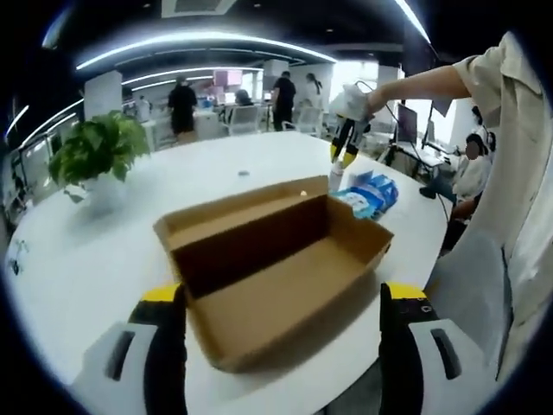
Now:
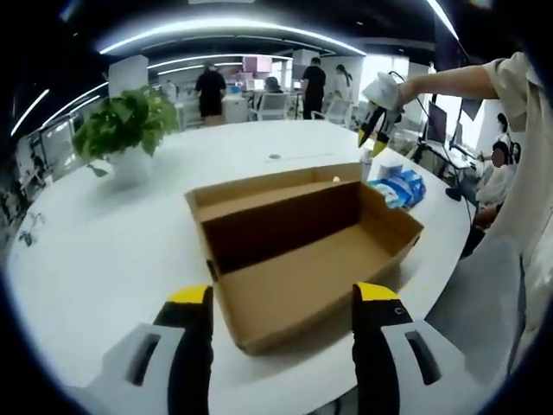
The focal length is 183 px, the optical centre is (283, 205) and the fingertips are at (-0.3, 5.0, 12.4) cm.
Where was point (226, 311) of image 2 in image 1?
[200, 334]
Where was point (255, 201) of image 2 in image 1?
[224, 223]
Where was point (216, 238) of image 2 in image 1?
[187, 264]
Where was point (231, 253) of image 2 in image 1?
[202, 278]
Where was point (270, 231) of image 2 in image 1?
[240, 253]
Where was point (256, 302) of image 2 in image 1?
[229, 323]
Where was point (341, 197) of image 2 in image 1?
[309, 212]
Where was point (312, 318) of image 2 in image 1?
[283, 336]
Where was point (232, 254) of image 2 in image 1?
[203, 279]
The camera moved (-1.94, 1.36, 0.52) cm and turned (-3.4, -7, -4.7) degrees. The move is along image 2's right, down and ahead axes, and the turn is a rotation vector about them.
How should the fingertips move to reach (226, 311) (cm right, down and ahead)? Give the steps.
In image 1: (200, 334)
Lens distortion: too large to triangulate
Depth by eye ~ 13.1 cm
Right of the camera ~ -4.8 cm
Down from the camera ~ 8.9 cm
From the fingertips = (right, down, depth) - fingertips = (-4.8, 8.9, 13.1) - (-0.3, 5.0, 12.4) = (-4.5, 3.9, 0.7) cm
If I closed now, would that point be between the fingertips? no
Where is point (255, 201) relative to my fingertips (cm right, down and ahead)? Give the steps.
In image 1: (224, 223)
Lens distortion: small
Corrected for the turn = (224, 223) rotated by (3.4, 7, 4.7) degrees = (247, 208)
Parallax in x = 247 - 255 = -8 px, too small to triangulate
Depth by eye ~ 37.1 cm
Right of the camera ~ -5.7 cm
Down from the camera ~ -1.0 cm
From the fingertips = (right, down, depth) - fingertips = (-5.7, -1.0, 37.1) - (-0.3, 5.0, 12.4) = (-5.4, -6.0, 24.7) cm
If I closed now, would that point be between the fingertips? no
